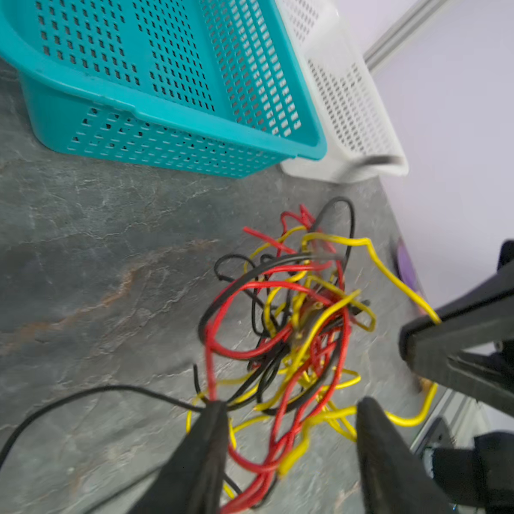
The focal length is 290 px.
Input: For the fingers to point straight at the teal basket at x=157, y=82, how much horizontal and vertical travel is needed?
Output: 135 millimetres left, then 102 millimetres up
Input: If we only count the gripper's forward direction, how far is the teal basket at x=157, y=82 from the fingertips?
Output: 295 millimetres
